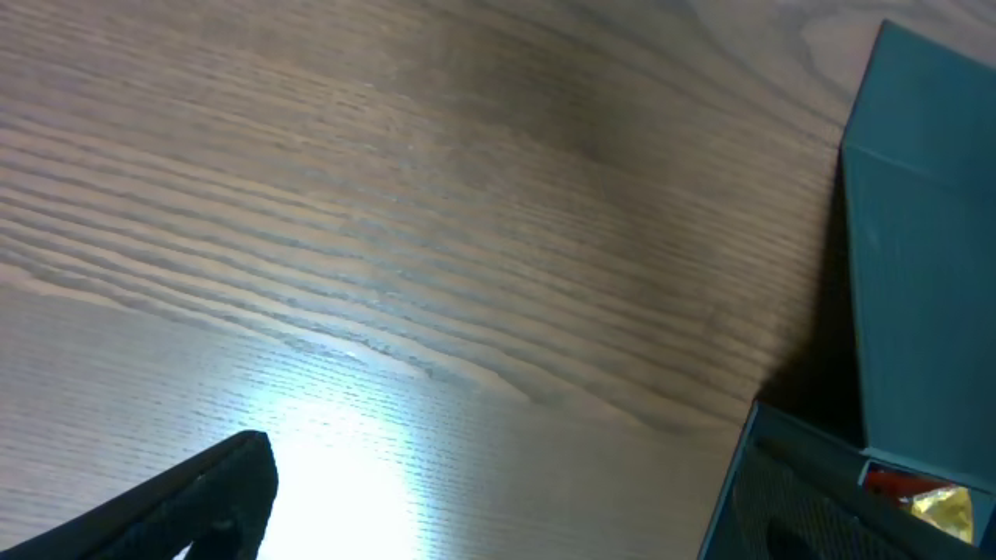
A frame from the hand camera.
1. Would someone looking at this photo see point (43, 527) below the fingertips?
Yes.
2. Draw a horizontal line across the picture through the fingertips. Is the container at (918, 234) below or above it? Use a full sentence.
In the picture, the container at (918, 234) is above the fingertips.
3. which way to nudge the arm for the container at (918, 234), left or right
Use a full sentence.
The container at (918, 234) lies to the gripper's right.
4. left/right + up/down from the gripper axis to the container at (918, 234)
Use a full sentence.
To line the gripper up with the container at (918, 234) in its own frame, it should move 24.7 cm to the right and 3.3 cm down.
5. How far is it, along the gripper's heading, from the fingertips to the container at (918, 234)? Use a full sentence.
The approach depth from the fingertips to the container at (918, 234) is about 20.8 cm.
